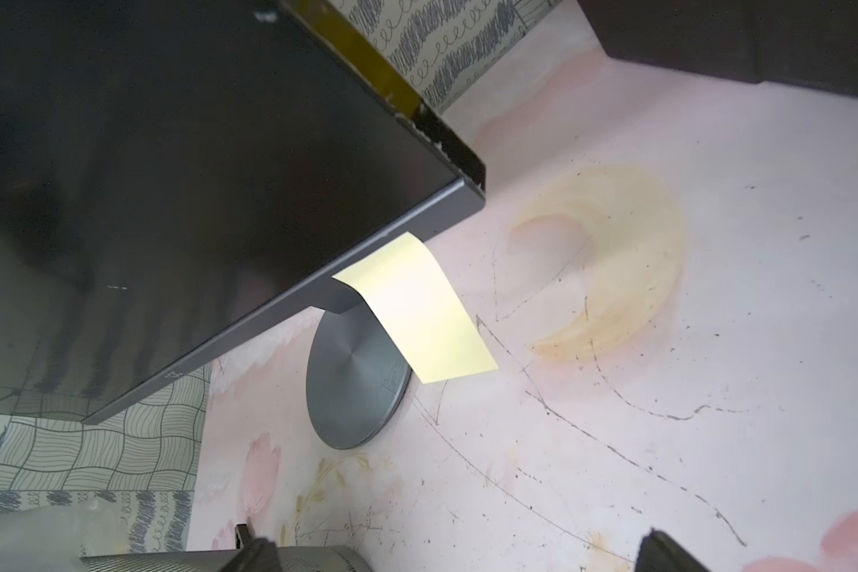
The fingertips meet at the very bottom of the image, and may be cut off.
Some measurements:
The lateral shift required before the jaws line up with the yellow sticky note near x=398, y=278 is 2.9cm left.
The up/down move of the end effector in its own frame that lines it up with the yellow sticky note is 2.4cm up.
The z-distance from the camera to the yellow sticky note is 19.4cm.
